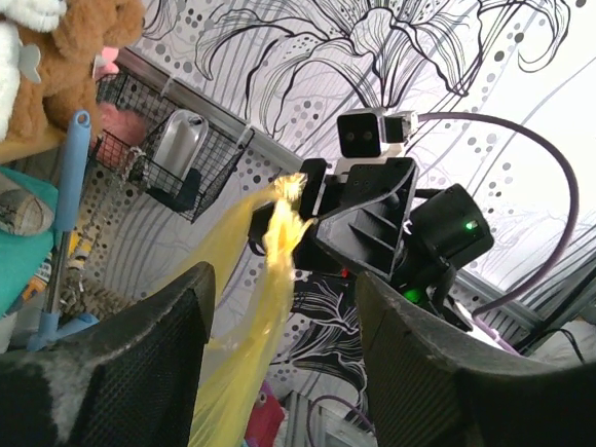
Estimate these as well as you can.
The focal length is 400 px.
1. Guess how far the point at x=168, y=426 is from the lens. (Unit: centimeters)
9.3 cm
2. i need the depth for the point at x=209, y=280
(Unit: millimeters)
138 mm
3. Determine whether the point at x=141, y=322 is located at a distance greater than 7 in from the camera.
no
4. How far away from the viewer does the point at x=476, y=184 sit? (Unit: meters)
0.721 m
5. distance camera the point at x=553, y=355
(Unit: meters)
0.773 m
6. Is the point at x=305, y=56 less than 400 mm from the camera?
no
